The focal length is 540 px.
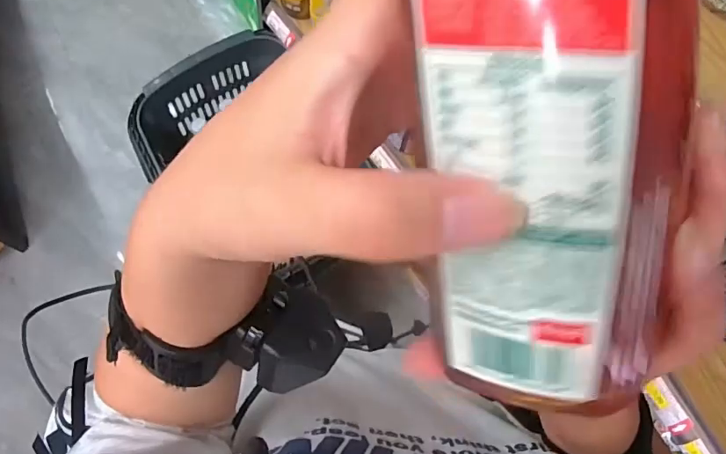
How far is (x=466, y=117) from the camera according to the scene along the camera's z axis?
0.326ft

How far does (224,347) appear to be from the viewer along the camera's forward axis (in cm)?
22.6

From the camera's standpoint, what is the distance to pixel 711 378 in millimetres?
591

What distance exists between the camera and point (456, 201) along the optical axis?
0.098m

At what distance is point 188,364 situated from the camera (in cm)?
21.6

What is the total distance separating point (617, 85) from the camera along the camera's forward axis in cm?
8.2

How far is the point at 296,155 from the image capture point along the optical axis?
0.117 meters

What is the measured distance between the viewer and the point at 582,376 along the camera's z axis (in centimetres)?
11.1

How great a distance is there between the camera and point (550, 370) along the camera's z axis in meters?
0.114
